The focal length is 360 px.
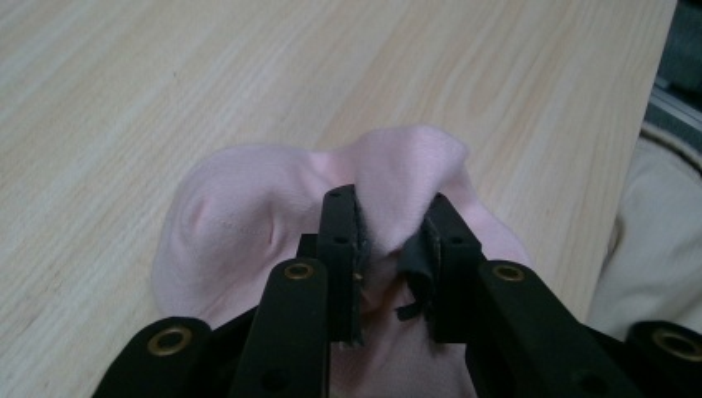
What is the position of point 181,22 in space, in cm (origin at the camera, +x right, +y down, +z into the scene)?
(-6.4, -6.6, 13.4)

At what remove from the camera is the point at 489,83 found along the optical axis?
145 mm

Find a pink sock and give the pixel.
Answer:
[249, 224]

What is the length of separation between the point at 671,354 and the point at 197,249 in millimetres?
92

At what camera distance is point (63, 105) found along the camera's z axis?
0.388 ft

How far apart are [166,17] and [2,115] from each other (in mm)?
62

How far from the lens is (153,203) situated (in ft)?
0.37

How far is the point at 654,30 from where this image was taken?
16.9 centimetres

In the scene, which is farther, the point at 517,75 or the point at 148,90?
the point at 517,75

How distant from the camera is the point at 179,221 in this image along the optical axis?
10.1 cm

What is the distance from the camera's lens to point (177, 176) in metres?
0.12

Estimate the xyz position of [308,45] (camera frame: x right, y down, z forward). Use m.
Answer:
(-0.016, -0.059, 0.139)

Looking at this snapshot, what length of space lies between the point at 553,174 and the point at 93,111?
16.5 centimetres

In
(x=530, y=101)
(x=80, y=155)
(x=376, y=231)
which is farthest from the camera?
(x=530, y=101)

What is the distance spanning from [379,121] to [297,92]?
32 millimetres

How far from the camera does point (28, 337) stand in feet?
0.32

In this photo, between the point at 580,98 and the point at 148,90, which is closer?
the point at 148,90

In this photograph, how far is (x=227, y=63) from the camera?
0.430 feet
